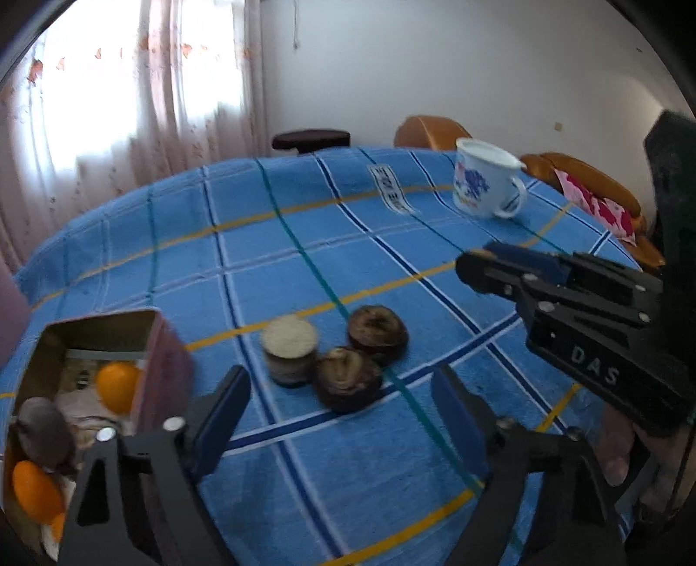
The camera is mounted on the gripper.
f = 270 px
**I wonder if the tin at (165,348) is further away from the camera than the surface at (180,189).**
Nope

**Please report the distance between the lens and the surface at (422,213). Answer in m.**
0.33 metres

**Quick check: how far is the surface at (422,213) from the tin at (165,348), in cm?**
32 centimetres

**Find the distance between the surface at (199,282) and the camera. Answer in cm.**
22 centimetres

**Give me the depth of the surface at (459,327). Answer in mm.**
183 millimetres

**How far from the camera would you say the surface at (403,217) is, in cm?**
31 centimetres

